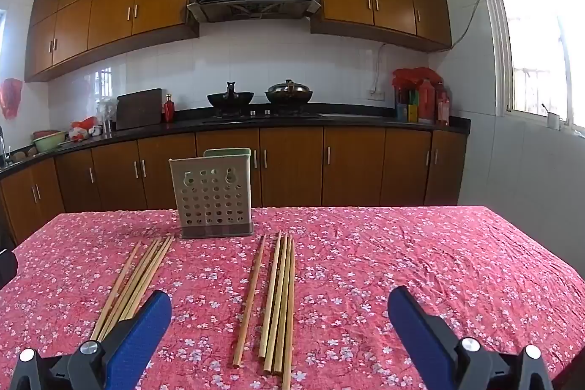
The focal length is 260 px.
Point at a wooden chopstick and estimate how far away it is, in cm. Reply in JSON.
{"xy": [258, 261], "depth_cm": 36.3}
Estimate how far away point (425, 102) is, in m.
1.57
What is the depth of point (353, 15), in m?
1.32
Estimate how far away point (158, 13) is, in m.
1.19
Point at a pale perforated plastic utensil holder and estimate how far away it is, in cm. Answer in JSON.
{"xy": [211, 186], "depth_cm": 40.1}
